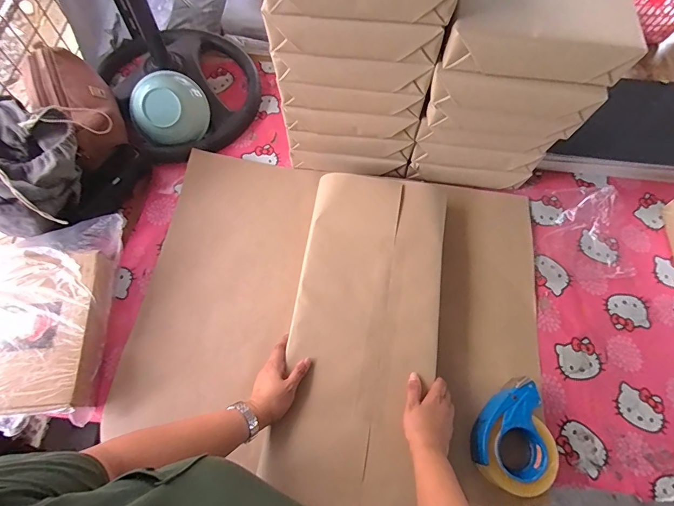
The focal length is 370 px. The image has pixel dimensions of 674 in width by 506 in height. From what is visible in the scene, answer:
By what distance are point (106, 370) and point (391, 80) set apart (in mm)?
697

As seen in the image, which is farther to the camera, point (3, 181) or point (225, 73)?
point (225, 73)

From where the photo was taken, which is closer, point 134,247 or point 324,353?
point 324,353

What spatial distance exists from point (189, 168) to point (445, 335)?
2.110ft

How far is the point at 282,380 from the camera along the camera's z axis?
595 millimetres

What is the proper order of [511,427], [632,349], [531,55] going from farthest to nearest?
[632,349] > [511,427] > [531,55]

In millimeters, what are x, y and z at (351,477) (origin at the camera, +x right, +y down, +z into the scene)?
(22, 334, 558)

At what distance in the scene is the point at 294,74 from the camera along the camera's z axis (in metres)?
0.62

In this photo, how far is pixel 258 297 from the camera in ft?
2.38

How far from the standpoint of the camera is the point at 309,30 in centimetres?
54.4

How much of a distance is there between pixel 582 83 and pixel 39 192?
2.936ft

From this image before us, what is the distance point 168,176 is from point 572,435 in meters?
0.94

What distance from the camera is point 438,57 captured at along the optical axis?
1.862 ft

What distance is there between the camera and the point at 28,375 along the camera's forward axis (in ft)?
1.90

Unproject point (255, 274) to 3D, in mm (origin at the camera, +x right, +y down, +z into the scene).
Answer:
(-163, 42, 744)

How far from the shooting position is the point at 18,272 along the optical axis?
25.32 inches

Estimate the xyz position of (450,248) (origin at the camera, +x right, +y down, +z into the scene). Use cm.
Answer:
(23.1, -0.8, 76.1)

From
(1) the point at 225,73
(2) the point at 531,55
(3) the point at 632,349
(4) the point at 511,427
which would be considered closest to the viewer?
(2) the point at 531,55

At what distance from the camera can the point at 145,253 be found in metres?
0.75

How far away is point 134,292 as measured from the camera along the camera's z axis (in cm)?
72.8

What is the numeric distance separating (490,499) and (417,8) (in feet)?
2.49

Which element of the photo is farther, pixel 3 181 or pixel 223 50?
pixel 223 50

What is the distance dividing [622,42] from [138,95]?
0.86 meters
